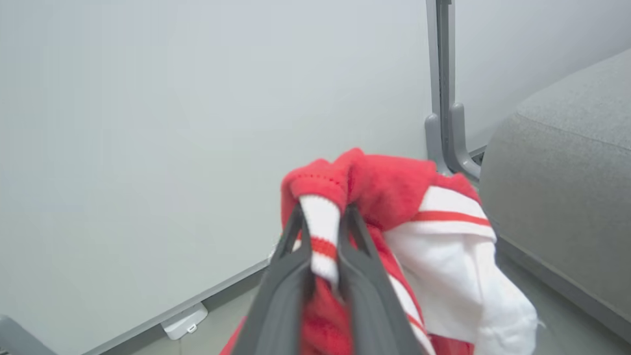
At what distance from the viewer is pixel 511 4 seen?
72.6cm

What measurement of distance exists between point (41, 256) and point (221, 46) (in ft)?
1.530

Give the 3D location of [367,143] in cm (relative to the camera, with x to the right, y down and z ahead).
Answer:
(11.9, -7.8, 72.2)

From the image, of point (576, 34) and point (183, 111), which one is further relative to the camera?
point (576, 34)

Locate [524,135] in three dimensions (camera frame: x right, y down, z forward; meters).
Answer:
(0.320, -0.065, 0.466)

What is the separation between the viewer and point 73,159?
1.659ft

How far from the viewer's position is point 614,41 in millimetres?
936

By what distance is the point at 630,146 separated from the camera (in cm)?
34.5

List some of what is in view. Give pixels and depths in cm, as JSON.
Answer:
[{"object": "grey seat", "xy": [626, 158], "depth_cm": 34.4}]

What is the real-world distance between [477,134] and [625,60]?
39.2 centimetres

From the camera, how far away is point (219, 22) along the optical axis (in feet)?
1.685

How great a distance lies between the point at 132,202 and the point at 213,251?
187mm

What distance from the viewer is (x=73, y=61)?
0.459 m

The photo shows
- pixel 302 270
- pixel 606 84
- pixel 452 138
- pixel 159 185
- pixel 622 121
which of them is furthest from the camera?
pixel 452 138

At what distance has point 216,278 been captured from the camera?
700mm

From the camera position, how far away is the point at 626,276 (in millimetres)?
363

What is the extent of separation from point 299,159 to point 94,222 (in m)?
0.381

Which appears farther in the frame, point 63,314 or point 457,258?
point 63,314
